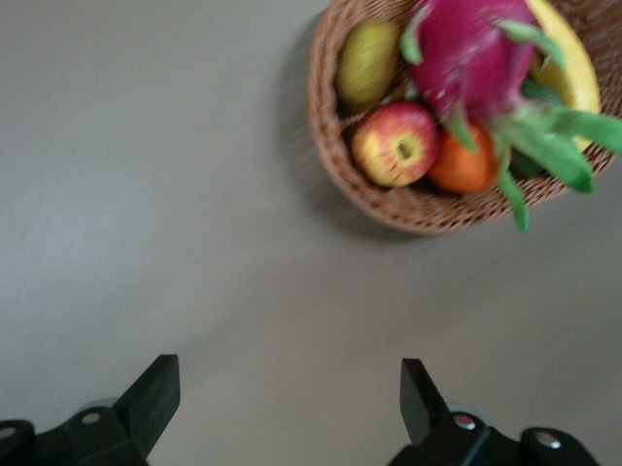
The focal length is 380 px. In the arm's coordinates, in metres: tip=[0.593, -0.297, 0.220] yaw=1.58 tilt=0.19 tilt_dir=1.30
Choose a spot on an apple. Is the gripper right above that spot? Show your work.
Apple: at (394, 146)
Going straight down, the gripper lands at: (263, 269)
Gap right in the image ~ 0.107 m
Gap up in the image ~ 0.114 m
Image right, in the arm's axes = (cos(yaw), sin(yaw)) = (cos(1.58), sin(1.58)) = (-0.009, 1.000)
Image up, in the arm's axes = (-sin(yaw), cos(yaw)) = (-1.000, -0.009)
Move = gap right * image right + gap up * image up = 0.107 * (-0.009, 1.000) + 0.114 * (-1.000, -0.009) = (-0.115, 0.106) m
Target = tip + move = (0.593, -0.297) + (-0.115, 0.106) = (0.478, -0.191) m
Distance to move = sqrt((-0.115)**2 + 0.106**2) = 0.156 m
Lined up (within 0.02 m)? 0.156 >= 0.02, so no
